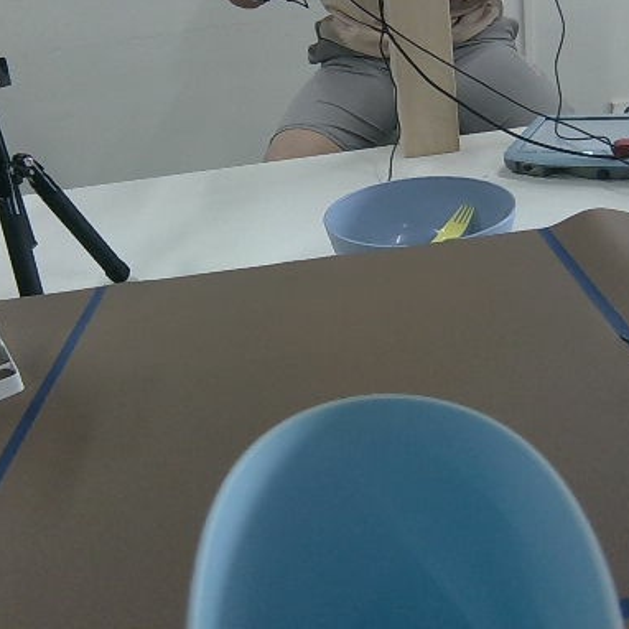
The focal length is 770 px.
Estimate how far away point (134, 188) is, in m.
1.301
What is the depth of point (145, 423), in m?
0.484
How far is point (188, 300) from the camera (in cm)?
64.2
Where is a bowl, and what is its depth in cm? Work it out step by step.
Pixel: (400, 213)
Opposite edges: (325, 223), (513, 198)
Size in pixels = √((513 - 325)² + (223 - 198)²) = 190 px
Actual size ≈ 19.5 cm
Depth = focal length · actual size / size in pixels = 770 · 19.5 / 190 = 79.0 cm
